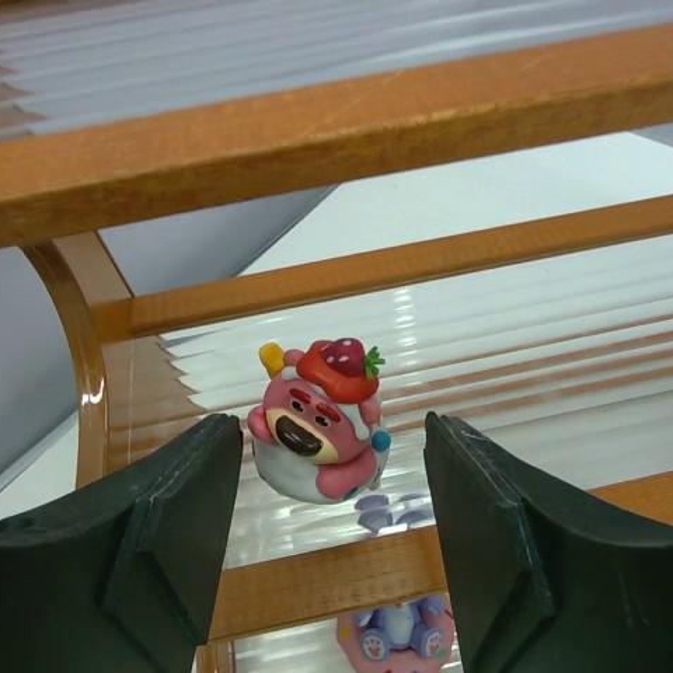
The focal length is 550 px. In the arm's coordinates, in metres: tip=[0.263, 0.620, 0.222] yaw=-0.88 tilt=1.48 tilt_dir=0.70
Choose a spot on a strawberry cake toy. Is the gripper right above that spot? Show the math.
Strawberry cake toy: at (320, 445)
Going straight down, the gripper lands at: (324, 404)
Error right in the image: about -0.001 m
Error up in the image: about -0.014 m
Image right, in the arm's axes = (cos(yaw), sin(yaw)) = (cos(-0.88), sin(-0.88)) = (0.637, -0.771)
Image up, in the arm's axes = (-sin(yaw), cos(yaw)) = (0.771, 0.637)
Move = error right * image right + error up * image up = -0.001 * (0.637, -0.771) + (-0.014) * (0.771, 0.637) = (-0.011, -0.008) m
Target = tip + move = (0.263, 0.620) + (-0.011, -0.008) = (0.252, 0.612) m
Length of the move = sqrt((-0.011)^2 + (-0.008)^2) = 0.014 m
Lined up (within 0.02 m)? 0.014 < 0.02, so yes
